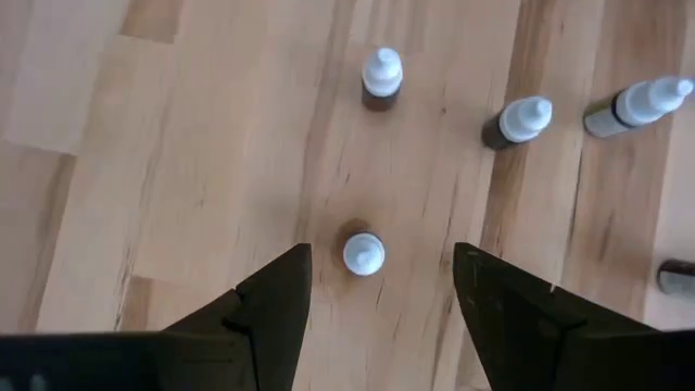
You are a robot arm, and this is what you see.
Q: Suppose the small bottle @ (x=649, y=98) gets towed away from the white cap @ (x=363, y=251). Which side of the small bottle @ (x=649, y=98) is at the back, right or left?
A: left
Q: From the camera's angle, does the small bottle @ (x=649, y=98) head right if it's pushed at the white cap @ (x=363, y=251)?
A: no
